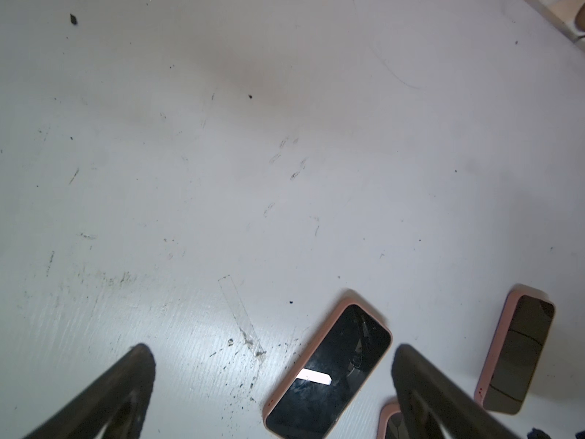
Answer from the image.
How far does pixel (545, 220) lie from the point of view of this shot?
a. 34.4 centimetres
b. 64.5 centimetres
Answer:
a.
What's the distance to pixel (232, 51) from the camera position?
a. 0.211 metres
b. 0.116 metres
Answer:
a.
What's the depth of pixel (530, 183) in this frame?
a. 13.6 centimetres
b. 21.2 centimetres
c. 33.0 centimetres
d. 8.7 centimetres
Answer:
c.
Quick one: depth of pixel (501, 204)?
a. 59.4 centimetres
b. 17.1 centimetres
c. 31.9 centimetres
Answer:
c.
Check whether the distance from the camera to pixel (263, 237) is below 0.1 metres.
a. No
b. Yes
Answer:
a.
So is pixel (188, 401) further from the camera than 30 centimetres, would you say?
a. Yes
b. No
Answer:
b.
